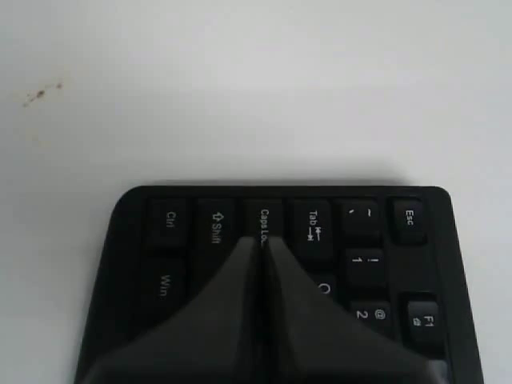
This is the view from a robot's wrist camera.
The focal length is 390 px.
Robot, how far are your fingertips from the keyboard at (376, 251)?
5.4cm

